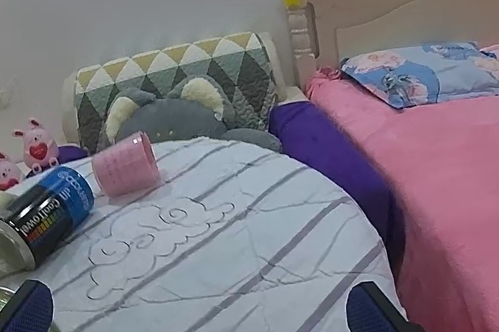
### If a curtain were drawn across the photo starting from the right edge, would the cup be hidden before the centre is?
No.

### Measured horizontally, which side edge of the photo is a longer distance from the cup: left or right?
Right.

